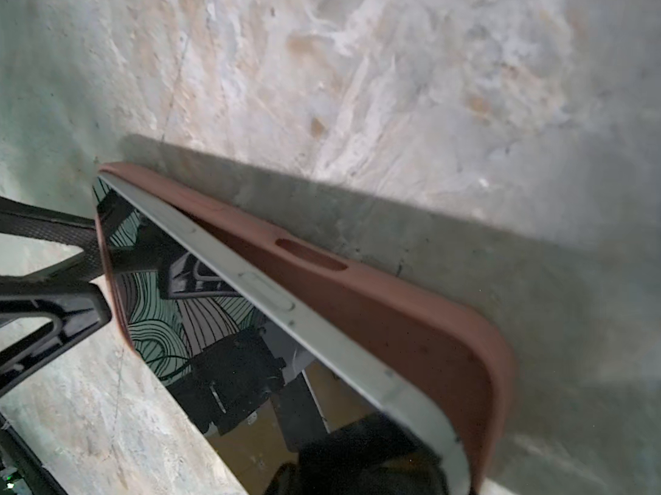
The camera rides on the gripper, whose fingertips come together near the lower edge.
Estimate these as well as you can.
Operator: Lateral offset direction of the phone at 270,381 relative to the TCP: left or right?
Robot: Looks like left.
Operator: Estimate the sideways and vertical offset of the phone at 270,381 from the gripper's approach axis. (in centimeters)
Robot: Move 2.0 centimeters to the left and 2.4 centimeters up.
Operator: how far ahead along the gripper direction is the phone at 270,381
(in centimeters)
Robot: Roughly 0.7 centimeters ahead of the tips.
